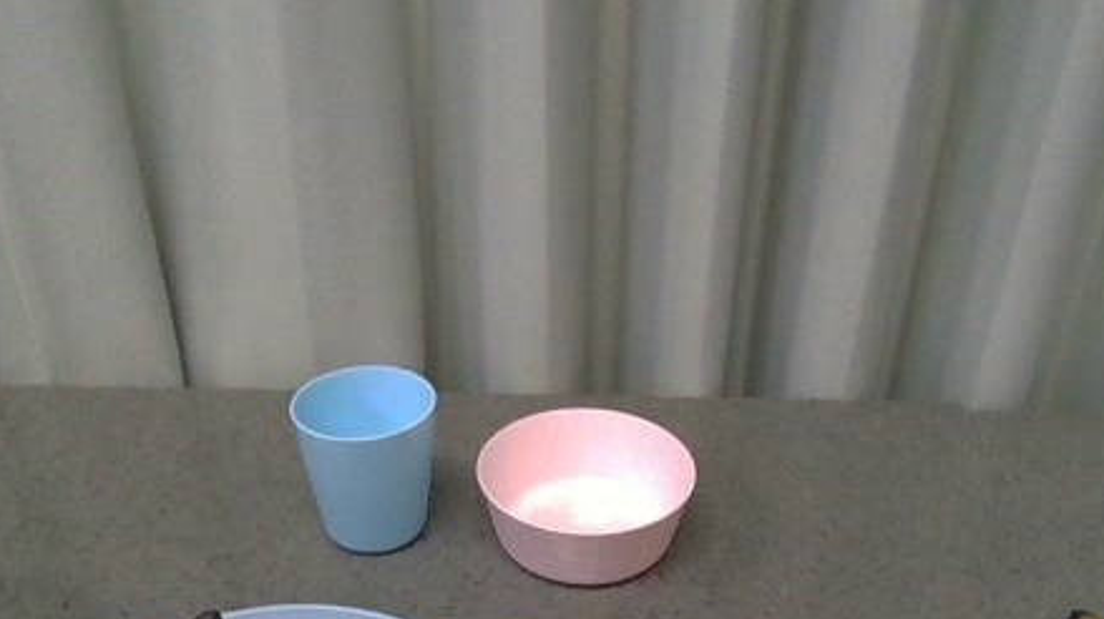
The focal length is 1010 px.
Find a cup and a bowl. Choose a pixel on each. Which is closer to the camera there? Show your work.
Cup: pixel (363, 489), depth ≈ 52.3 cm
Bowl: pixel (584, 486), depth ≈ 60.1 cm
Compare the depths: 52.3 < 60.1
Closer to the camera: cup
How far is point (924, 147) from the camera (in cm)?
64.7
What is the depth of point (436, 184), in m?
0.667
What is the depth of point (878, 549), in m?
0.557
